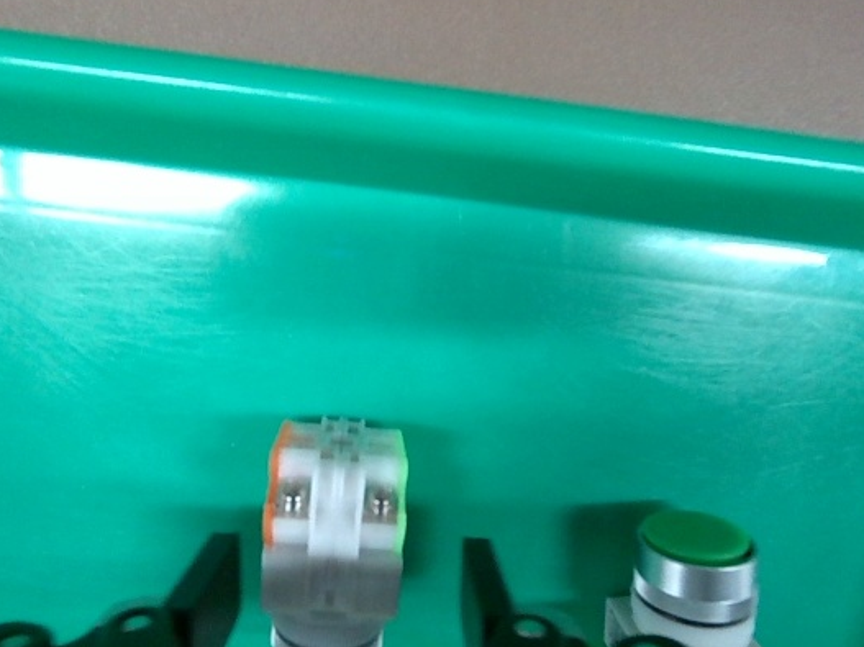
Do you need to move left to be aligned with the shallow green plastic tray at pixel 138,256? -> Yes.
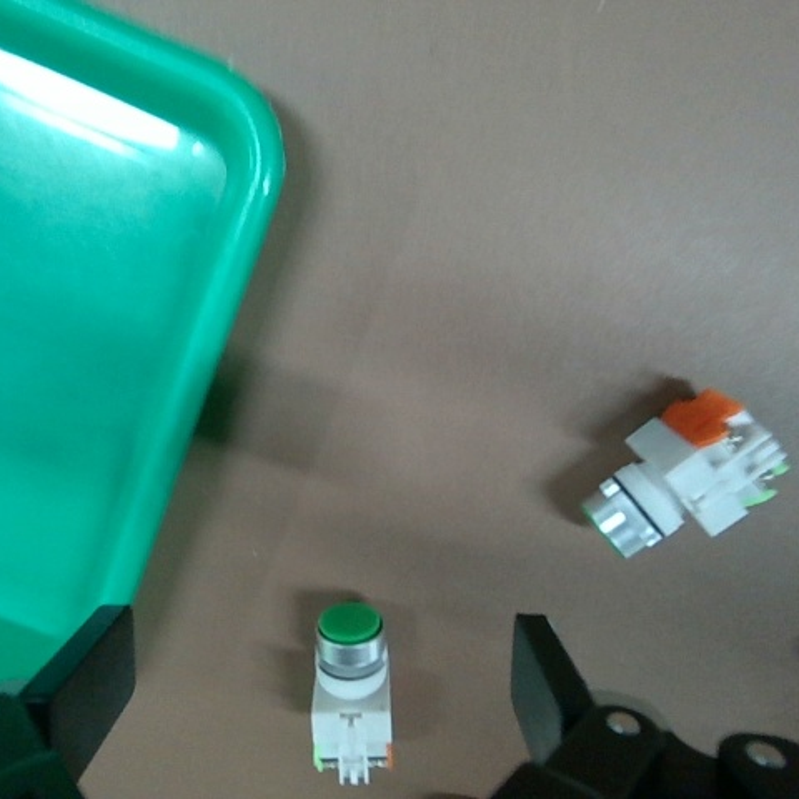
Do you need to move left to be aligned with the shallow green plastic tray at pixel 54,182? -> Yes.
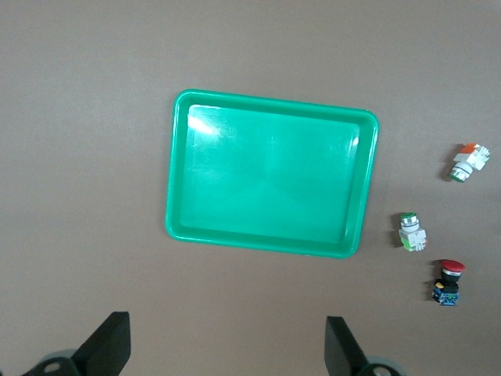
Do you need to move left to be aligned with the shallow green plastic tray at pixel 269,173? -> No.
